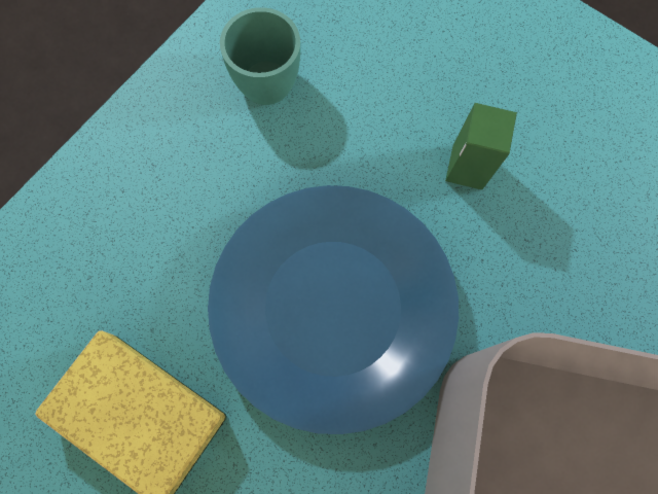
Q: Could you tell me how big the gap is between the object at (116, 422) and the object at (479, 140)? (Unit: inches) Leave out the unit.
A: 9.2
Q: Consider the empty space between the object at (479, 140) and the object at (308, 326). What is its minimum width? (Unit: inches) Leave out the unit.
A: 1.8
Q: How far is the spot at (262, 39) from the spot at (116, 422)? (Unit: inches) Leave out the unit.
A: 11.6
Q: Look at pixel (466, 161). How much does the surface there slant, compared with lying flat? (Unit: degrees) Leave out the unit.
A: 90
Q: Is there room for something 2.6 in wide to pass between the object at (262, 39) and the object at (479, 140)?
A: Yes.
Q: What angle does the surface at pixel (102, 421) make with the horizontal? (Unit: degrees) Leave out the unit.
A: 0
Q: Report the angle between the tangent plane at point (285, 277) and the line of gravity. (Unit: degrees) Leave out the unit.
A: 90
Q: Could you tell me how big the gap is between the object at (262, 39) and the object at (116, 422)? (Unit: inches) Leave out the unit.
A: 7.8
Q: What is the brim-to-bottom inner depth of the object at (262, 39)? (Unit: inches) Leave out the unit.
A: 2.0
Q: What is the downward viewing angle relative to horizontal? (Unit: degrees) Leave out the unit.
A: 74
